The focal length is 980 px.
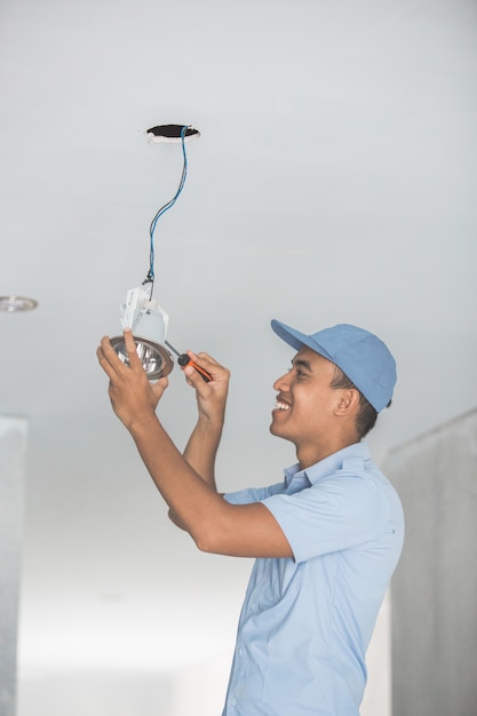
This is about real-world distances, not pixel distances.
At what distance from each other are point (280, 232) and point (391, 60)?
95 cm

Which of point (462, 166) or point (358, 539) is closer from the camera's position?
point (358, 539)

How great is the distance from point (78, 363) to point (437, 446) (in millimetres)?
1962

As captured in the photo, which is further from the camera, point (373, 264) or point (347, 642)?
point (373, 264)

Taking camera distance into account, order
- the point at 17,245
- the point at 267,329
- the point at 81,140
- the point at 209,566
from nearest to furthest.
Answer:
1. the point at 81,140
2. the point at 17,245
3. the point at 267,329
4. the point at 209,566

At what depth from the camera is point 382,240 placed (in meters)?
2.98

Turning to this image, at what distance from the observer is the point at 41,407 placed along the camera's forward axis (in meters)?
4.75

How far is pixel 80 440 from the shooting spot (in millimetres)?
5141

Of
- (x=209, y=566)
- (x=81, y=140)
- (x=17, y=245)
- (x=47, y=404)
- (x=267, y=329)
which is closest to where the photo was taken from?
(x=81, y=140)

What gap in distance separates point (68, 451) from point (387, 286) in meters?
2.56

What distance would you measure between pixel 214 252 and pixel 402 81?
1.09 m

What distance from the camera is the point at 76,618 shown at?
283 inches

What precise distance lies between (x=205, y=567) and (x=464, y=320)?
332cm

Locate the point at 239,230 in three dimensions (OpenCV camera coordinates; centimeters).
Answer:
(0, -38, 294)

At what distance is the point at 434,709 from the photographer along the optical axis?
196 inches

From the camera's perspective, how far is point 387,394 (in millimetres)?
2129

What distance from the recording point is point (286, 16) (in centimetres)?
191

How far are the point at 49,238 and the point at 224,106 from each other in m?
0.92

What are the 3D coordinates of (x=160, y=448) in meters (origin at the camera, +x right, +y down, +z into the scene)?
(-0.14, 0.17, 1.81)

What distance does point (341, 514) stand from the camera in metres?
1.86

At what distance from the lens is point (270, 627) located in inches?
74.6

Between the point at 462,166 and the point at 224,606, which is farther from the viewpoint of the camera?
the point at 224,606

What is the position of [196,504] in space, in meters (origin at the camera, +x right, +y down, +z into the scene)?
(-0.08, 0.26, 1.76)
